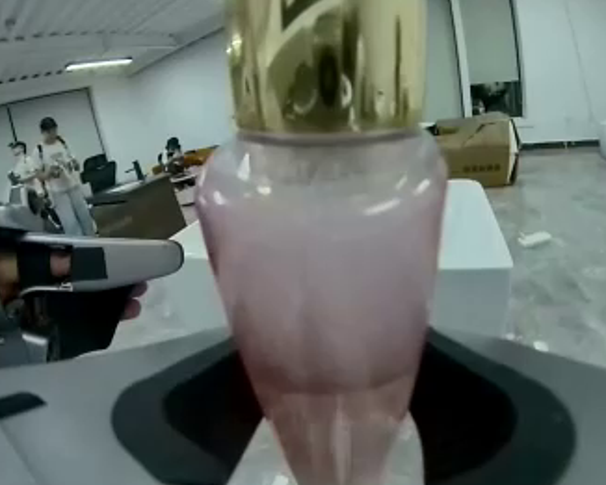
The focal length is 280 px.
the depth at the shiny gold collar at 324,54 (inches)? 2.0 inches
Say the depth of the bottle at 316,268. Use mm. 64 millimeters
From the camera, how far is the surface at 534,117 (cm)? 284.8 centimeters
